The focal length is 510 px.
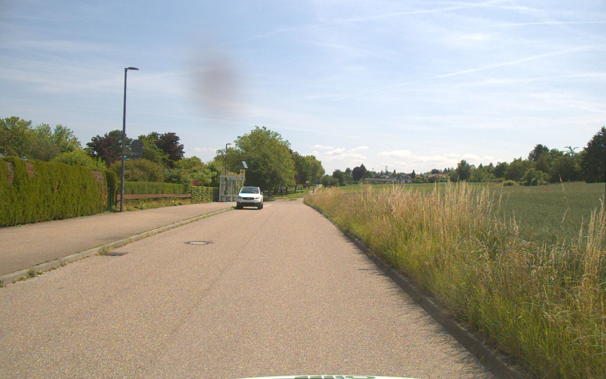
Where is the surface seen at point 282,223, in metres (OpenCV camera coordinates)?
(-1.10, 1.53, 22.23)

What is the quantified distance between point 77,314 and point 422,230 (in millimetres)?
5444

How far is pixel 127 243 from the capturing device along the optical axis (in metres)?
13.0

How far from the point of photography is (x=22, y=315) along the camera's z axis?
597 cm

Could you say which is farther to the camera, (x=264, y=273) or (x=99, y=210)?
(x=99, y=210)

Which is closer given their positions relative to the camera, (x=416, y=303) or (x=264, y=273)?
(x=416, y=303)

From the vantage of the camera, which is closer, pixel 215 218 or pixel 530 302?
pixel 530 302

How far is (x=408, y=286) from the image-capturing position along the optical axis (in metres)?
7.83

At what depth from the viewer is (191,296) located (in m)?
7.17

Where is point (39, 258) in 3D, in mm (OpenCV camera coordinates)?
(-5006, 1286, 9495)

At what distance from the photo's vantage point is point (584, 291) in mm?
3785

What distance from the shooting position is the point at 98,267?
31.4 ft

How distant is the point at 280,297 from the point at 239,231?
1077 cm

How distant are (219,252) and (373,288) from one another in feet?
16.6

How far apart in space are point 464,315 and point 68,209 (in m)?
15.5

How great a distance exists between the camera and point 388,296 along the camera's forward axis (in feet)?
24.1

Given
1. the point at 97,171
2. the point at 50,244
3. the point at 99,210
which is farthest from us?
the point at 97,171

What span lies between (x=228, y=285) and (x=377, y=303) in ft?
7.97

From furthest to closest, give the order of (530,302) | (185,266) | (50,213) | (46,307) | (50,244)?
(50,213) → (50,244) → (185,266) → (46,307) → (530,302)

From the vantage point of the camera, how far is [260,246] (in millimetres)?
13264

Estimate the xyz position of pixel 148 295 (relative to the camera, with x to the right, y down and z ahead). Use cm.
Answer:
(-226, 147, 722)

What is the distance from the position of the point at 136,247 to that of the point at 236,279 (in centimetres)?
513

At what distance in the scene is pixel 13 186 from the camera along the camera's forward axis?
14.3 m
